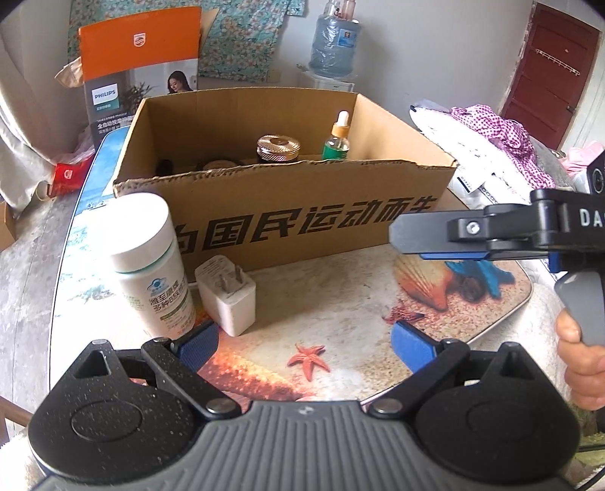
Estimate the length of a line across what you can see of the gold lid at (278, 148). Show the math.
Real span ≈ 5.8 cm
Edge pixels: (256, 148), (300, 148)
Apparent span = 300 - 256 = 44 px
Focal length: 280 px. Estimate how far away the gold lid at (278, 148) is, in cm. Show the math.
Distance from the camera = focal length · real span / apparent span = 280 · 5.8 / 44 = 36.9 cm
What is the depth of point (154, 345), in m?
0.086
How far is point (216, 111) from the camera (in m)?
0.331
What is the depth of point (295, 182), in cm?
20.0
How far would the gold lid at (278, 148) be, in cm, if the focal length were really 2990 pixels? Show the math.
Distance from the camera = focal length · real span / apparent span = 2990 · 5.8 / 44 = 394.1 cm
